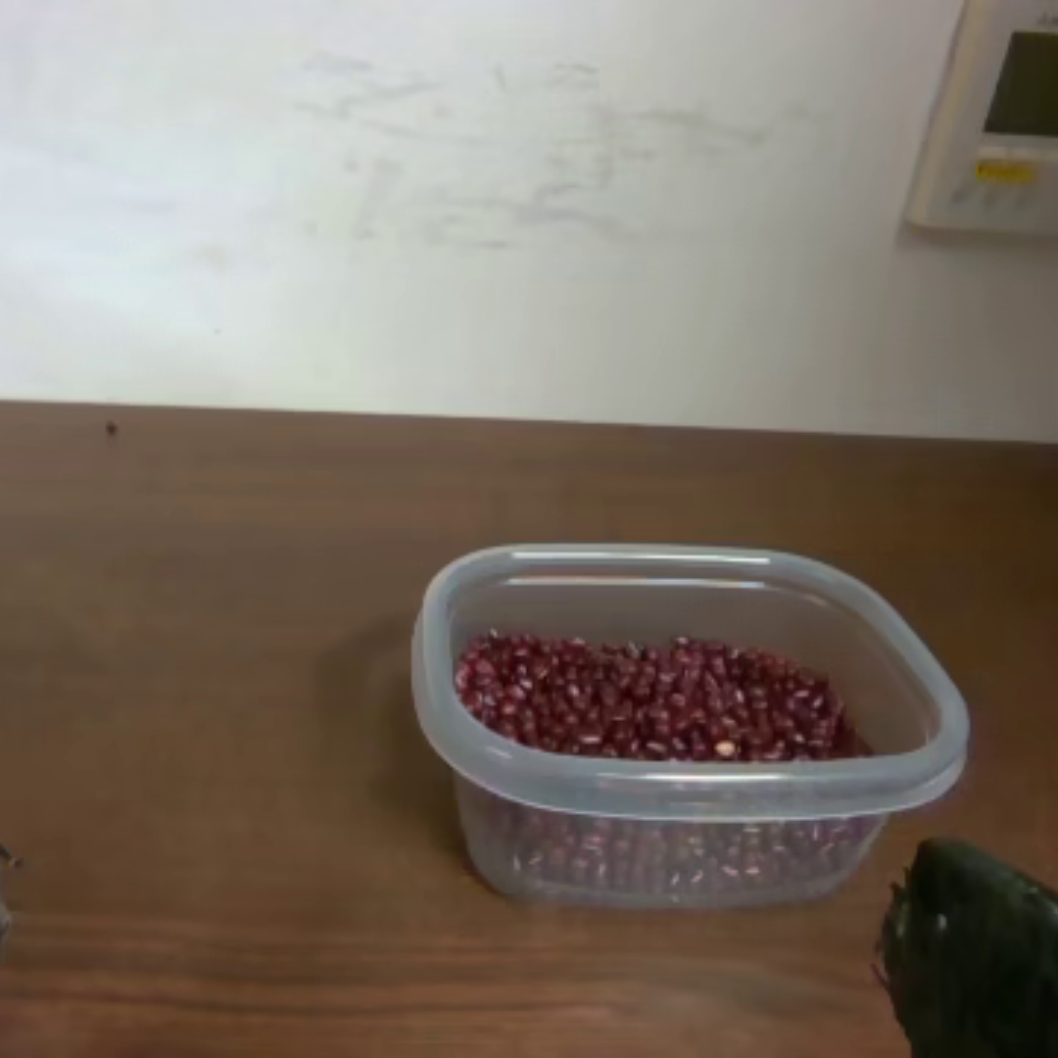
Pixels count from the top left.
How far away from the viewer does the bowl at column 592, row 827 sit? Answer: 10.5 inches
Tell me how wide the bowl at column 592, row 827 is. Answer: 6.1 inches
